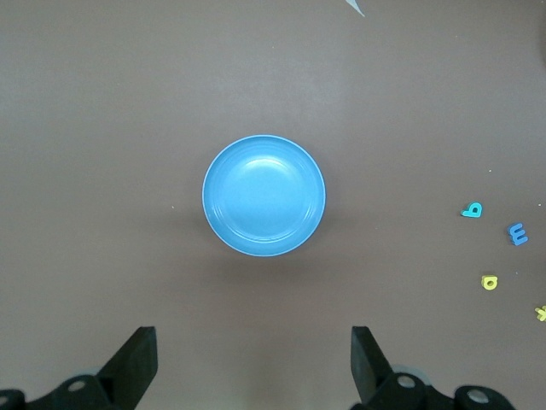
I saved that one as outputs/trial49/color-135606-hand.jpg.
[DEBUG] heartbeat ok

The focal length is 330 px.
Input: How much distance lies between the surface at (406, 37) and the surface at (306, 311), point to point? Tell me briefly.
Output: The distance is about 48.4 centimetres.
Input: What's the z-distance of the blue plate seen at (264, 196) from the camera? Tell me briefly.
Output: Somewhere near 55.0 centimetres.
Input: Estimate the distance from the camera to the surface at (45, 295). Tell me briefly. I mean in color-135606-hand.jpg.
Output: It's roughly 58.3 centimetres from the lens.
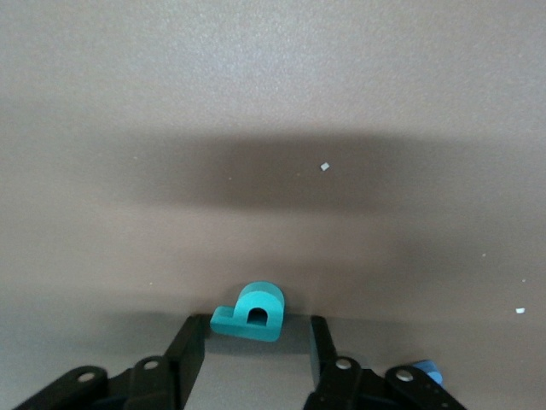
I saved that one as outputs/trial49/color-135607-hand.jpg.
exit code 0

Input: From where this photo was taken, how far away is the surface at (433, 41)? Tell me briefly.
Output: Depth: 11.8 centimetres.
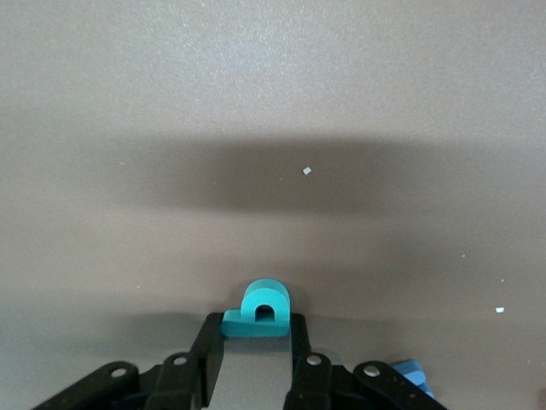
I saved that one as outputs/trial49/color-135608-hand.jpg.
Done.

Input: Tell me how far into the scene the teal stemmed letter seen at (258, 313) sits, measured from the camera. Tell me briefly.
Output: Around 15.2 centimetres.
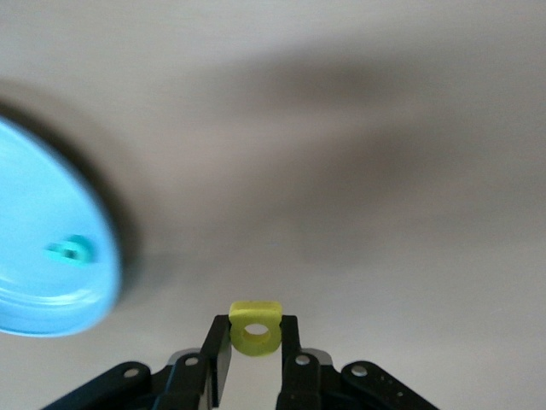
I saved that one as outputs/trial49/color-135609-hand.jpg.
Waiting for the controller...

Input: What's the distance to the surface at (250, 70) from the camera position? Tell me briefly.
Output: The camera is 18.1 centimetres from the surface at (250, 70).
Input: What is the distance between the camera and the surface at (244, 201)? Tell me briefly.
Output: Somewhere near 22.1 centimetres.
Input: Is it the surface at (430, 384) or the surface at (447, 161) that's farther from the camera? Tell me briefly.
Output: The surface at (430, 384) is further.
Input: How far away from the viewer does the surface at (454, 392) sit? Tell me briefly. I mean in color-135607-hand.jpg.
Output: About 16.5 centimetres from the camera.
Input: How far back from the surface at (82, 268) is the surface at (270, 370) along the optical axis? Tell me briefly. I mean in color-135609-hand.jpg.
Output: Something like 4.9 centimetres.
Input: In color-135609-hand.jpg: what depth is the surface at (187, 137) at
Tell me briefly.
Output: The surface at (187, 137) sits about 20.4 centimetres away.
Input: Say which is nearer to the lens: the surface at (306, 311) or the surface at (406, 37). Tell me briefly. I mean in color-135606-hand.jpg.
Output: The surface at (406, 37) is closer.
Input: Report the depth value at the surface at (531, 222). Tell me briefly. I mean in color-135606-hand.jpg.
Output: Maybe 57.3 centimetres.
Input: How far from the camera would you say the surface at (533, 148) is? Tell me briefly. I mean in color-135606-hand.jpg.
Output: Depth: 54.8 centimetres.
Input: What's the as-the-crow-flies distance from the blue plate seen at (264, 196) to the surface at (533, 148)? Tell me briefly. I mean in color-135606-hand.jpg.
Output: roughly 45.8 centimetres
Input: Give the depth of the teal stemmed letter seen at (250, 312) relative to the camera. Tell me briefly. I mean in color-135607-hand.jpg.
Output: Maybe 14.9 centimetres.
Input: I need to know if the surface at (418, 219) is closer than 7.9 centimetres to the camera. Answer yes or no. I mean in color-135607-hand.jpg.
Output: No.
